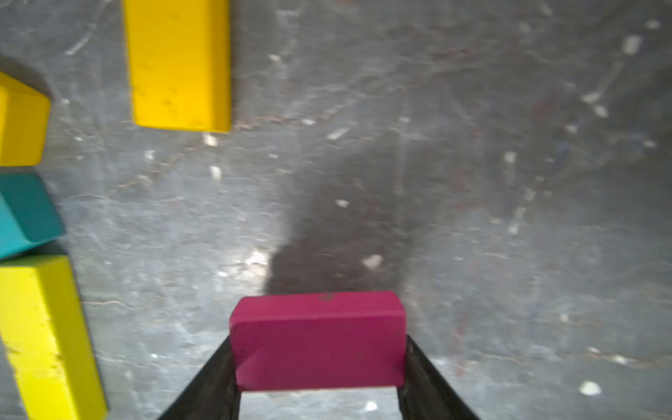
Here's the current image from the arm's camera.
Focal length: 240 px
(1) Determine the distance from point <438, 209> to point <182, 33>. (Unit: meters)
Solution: 0.107
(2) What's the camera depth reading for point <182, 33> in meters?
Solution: 0.076
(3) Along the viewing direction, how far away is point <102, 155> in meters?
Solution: 0.102
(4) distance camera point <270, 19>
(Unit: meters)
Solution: 0.087
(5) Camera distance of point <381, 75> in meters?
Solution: 0.088
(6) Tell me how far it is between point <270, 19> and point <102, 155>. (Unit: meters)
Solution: 0.090
